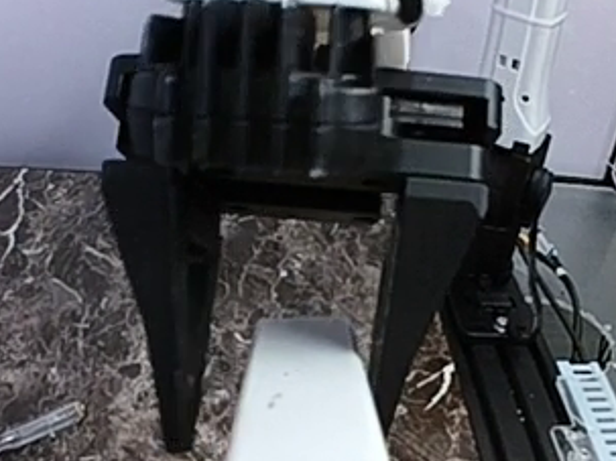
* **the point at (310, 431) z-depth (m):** 0.119
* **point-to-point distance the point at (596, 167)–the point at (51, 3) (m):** 0.673
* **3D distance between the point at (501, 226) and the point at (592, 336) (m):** 0.131
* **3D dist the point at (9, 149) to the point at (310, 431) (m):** 0.760
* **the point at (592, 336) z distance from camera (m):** 0.566
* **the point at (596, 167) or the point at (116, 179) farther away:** point at (596, 167)
